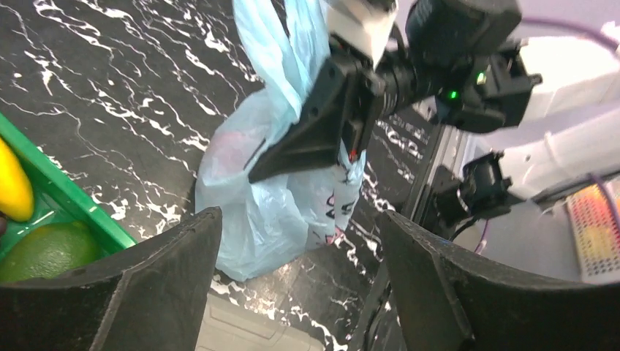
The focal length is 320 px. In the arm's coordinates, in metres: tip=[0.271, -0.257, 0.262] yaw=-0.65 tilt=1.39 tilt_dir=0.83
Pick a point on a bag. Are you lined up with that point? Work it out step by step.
Bag: at (287, 212)
Spot straight below the gripper: (199, 290)
Error right in the image ≈ 0.050 m
Error up in the image ≈ 0.057 m
Image right, in the arm's axes = (cos(yaw), sin(yaw)) = (cos(-0.65), sin(-0.65)) = (0.796, -0.605)
Image up, in the arm's axes = (-sin(yaw), cos(yaw)) = (0.605, 0.796)
Move = error right × image right + error up × image up = 0.050 × (0.796, -0.605) + 0.057 × (0.605, 0.796) = (0.074, 0.015) m
Goal = tip + move = (0.271, -0.257) + (0.074, 0.015) = (0.345, -0.242) m
Length of the move = √(0.074² + 0.015²) = 0.076 m
Lined up (within 0.02 m)? 0.076 ≥ 0.02, so no
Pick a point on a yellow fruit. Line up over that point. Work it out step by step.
Yellow fruit: at (16, 186)
Spot straight below the gripper: (199, 290)
Error right in the image ≈ -0.178 m
Error up in the image ≈ 0.068 m
Image right, in the arm's axes = (cos(yaw), sin(yaw)) = (cos(-0.65), sin(-0.65)) = (0.796, -0.605)
Image up, in the arm's axes = (-sin(yaw), cos(yaw)) = (0.605, 0.796)
Move = error right × image right + error up × image up = -0.178 × (0.796, -0.605) + 0.068 × (0.605, 0.796) = (-0.101, 0.162) m
Goal = tip + move = (0.271, -0.257) + (-0.101, 0.162) = (0.170, -0.095) m
Length of the move = √((-0.101)² + 0.162²) = 0.191 m
Lined up before the move (within 0.02 m)? 0.191 ≥ 0.02, so no
